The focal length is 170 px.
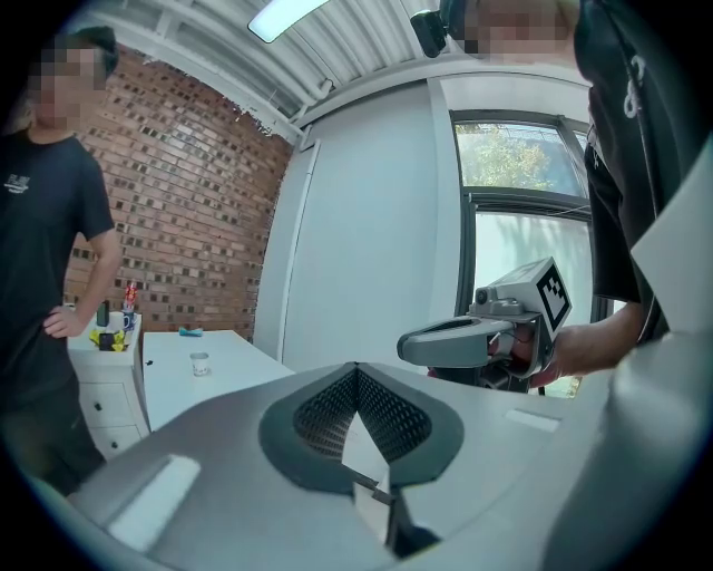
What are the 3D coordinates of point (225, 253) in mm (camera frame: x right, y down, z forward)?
(-958, -211, 1034)

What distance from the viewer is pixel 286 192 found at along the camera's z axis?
1.287m

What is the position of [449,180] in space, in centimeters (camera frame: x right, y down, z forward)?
(40.5, -45.1, 61.8)

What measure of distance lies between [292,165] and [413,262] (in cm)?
144.6

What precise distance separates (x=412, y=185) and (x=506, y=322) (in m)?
0.833

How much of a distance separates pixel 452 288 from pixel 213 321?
1483 mm

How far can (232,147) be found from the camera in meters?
0.893

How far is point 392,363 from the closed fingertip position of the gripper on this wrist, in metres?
0.693

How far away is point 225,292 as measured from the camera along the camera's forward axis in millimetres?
1062

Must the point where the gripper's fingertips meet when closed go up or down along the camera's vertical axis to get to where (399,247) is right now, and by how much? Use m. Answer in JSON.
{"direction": "up", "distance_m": 0.221}

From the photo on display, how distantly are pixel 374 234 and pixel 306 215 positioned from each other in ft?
1.848

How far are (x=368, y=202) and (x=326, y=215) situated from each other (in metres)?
0.286

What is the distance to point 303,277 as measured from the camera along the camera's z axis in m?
1.042

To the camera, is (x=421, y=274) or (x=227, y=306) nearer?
(x=421, y=274)

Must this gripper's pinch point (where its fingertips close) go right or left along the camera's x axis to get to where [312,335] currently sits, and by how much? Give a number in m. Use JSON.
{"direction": "left", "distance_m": 0.273}

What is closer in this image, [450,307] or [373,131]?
[450,307]

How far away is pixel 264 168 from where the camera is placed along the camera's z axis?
3.852 ft

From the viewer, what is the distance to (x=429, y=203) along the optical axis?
713 mm

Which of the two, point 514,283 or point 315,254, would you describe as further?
point 315,254

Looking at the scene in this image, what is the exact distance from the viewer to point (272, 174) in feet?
4.090

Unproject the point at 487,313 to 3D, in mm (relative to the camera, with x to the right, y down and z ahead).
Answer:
(161, 39, 176)

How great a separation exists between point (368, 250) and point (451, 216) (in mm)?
417

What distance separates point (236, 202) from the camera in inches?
40.96

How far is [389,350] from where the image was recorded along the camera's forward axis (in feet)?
2.383

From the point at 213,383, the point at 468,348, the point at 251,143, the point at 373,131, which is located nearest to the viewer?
the point at 468,348

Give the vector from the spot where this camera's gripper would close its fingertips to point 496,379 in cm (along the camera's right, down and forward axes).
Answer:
(15.2, 5.9, 3.5)

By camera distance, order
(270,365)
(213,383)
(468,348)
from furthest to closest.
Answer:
(270,365), (213,383), (468,348)
